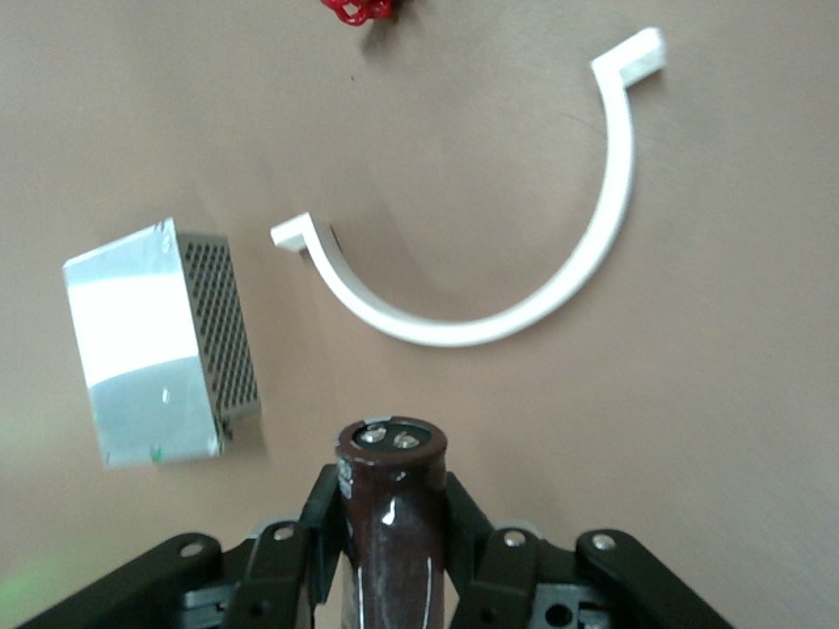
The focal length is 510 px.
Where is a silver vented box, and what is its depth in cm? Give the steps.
Pixel: (161, 340)
Opposite edges: (140, 231), (186, 457)
Size in the image = sqrt((186 - 140)^2 + (457 - 231)^2) = 231 px
True size: about 13.0 cm
Distance from the camera = focal length * true size / size in the image = 510 * 13.0 / 231 = 28.7 cm
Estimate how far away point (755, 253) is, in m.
0.21
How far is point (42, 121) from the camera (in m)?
0.37
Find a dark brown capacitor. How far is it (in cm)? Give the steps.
Pixel: (391, 459)
Opposite edges: (346, 522), (443, 522)
Size in the image = 443 - 346 = 97 px
True size: about 2.5 cm
Distance from the camera = focal length * true size / size in the image = 510 * 2.5 / 97 = 13.1 cm
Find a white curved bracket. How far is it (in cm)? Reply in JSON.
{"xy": [631, 62], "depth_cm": 20.1}
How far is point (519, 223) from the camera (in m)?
0.24
